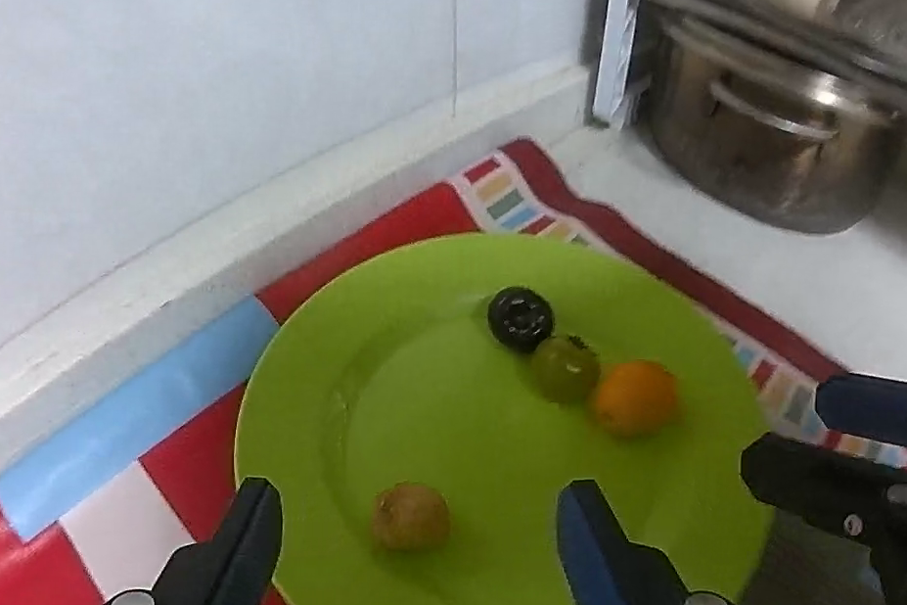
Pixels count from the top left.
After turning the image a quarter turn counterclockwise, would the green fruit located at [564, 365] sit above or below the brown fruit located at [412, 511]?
Above
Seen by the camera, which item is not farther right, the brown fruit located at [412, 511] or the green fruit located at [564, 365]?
The brown fruit
